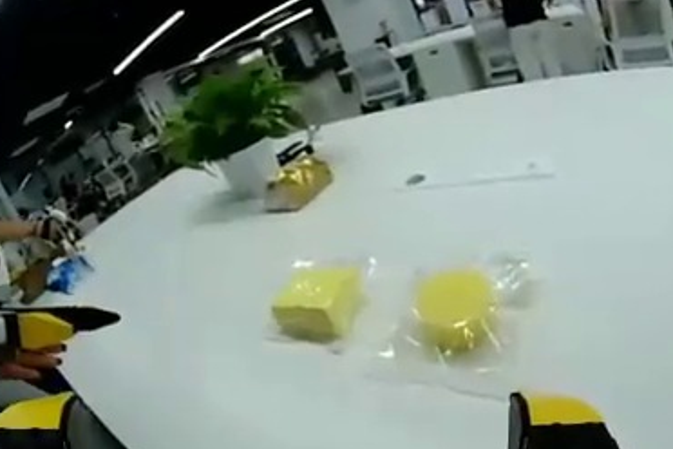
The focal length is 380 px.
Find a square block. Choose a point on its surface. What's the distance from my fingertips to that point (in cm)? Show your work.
Where the fingertips would meet: pixel (325, 388), depth ≈ 12.8 cm
Square block: pixel (317, 299), depth ≈ 40.7 cm
Ahead = object depth - fingertip depth = 40.7 - 12.8 = 27.9 cm
Right of the fingertips ≈ 1.4 cm
Down from the fingertips ≈ 1.7 cm
Straight-line distance = √(ahead² + right² + down²) = √(27.9² + 1.4² + 1.7²) = 28.0 cm
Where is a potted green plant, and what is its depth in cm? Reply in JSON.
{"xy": [234, 122], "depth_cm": 87.2}
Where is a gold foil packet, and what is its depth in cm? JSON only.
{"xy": [299, 180], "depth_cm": 77.2}
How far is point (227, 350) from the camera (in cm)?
46.3
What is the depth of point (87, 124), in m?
4.844
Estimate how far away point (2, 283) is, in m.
0.296
